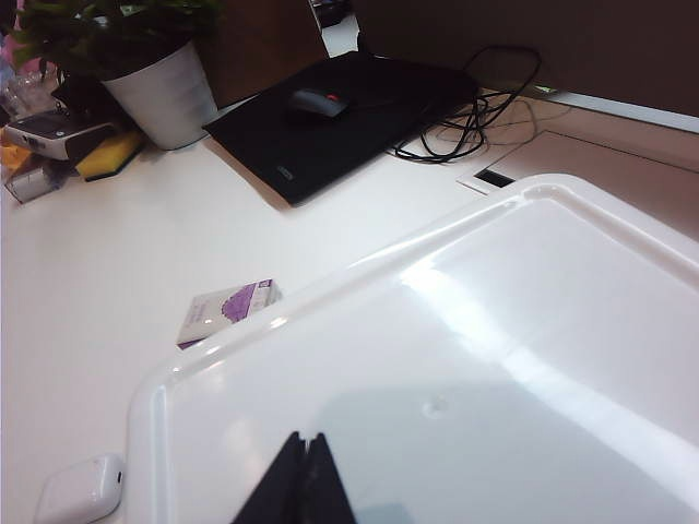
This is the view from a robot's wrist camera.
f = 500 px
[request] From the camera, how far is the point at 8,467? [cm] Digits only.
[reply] 38.3
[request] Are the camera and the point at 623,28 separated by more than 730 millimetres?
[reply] No.
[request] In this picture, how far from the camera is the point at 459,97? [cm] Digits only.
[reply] 59.5
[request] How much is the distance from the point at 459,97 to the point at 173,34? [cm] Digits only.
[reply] 43.9
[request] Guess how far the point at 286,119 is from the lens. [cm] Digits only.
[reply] 69.1
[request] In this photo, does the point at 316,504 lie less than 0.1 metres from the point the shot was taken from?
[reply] Yes.
